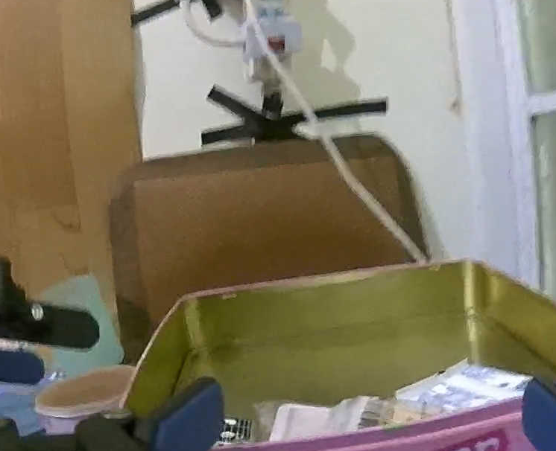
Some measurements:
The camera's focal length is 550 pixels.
> What depth would a depth sensor at the camera report for point [93, 91]? I need it in inches. Digits only.
25.4
> the depth at point [126, 49]? I need it in inches. Digits only.
25.4
> Point [499, 174] — depth? I need it in inches. Digits only.
26.4
> What's the distance from my viewpoint to point [514, 349]? I need it in inches. Digits only.
17.3
> How far away from the viewer does point [455, 320] sit? I need it in inches. Digits only.
21.4
> how far is it point [74, 250] to point [455, 320]
I need it in inches. Digits only.
18.1
> Distance of point [379, 381] from the lens? I need it in inches. Digits only.
17.4
> What distance separates point [74, 250] from the camera? I need it in inches. Digits only.
26.2
